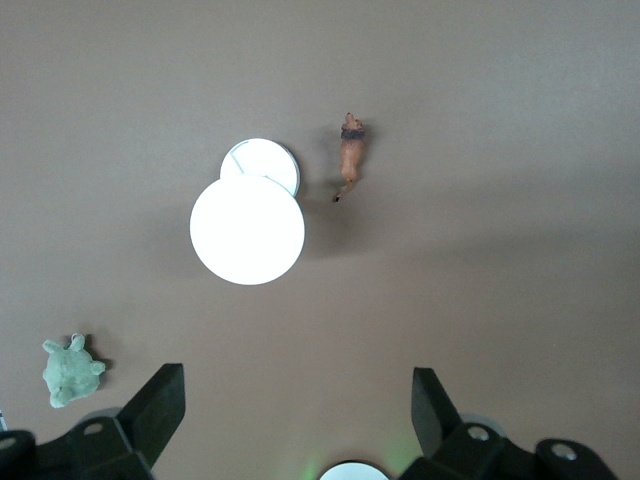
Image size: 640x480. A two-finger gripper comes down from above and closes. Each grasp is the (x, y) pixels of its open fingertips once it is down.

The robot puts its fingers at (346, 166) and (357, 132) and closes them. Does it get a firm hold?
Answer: No

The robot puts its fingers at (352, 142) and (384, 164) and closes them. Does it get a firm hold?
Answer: No

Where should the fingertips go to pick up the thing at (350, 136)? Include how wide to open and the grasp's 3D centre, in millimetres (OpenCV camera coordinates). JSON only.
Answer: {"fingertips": [[334, 148], [369, 151]], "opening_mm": 51, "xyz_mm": [41, -136, 559]}

